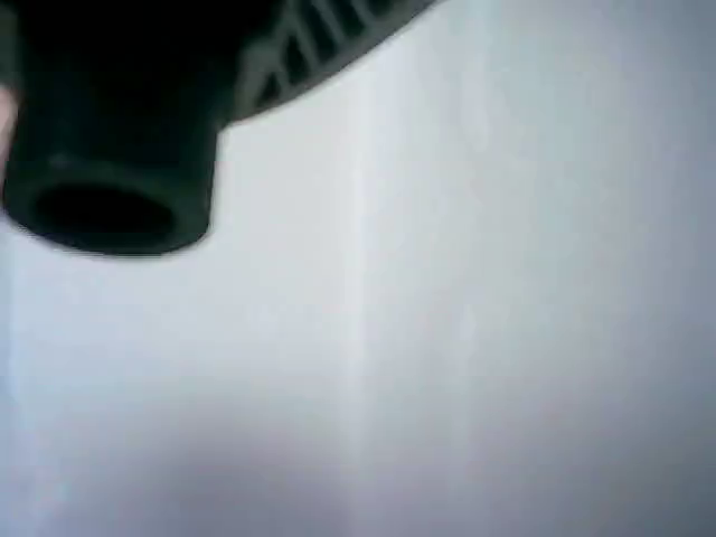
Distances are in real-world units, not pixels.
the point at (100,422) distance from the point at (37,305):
2.2 inches
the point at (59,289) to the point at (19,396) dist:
2.1 inches
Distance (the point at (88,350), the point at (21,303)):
1.2 inches
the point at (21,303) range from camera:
7.9 inches
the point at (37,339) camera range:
8.1 inches
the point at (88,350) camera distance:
8.2 inches
